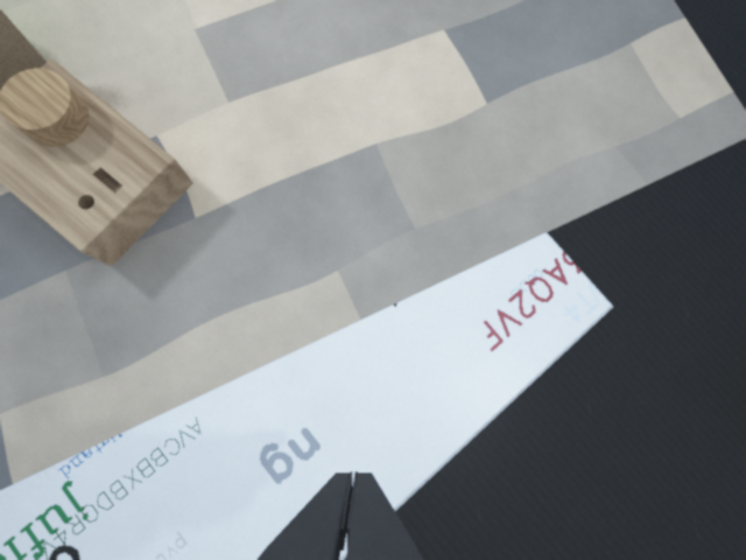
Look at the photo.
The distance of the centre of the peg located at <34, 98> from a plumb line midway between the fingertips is 8.5 inches.
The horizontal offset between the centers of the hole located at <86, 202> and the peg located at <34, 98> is 1.9 inches.
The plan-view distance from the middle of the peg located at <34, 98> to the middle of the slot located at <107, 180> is 1.7 inches.
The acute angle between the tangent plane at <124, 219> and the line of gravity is 1°.
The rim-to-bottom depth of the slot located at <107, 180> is 0.3 inches.
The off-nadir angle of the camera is 12°.
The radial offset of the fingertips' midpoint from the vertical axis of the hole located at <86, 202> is 6.8 inches.
